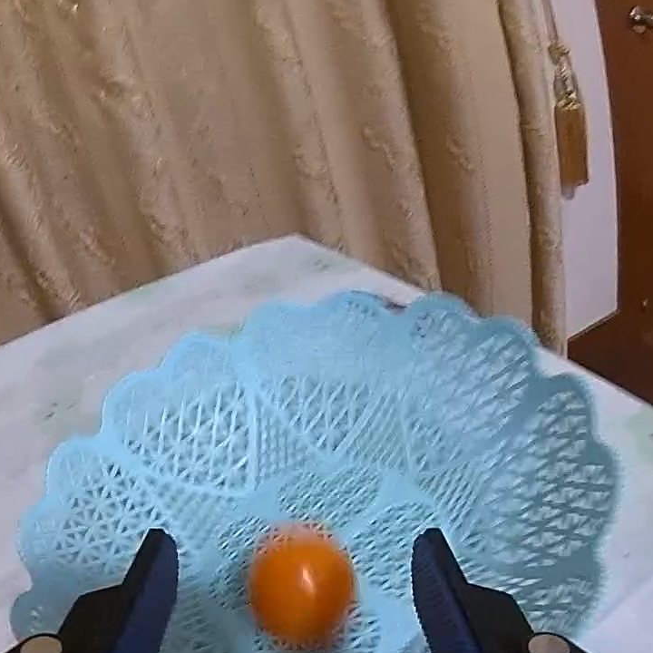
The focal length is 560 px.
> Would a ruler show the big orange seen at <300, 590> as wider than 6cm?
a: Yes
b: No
b
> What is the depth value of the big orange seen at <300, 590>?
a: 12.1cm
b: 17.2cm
b
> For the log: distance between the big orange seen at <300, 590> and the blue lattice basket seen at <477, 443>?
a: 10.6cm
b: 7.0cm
a
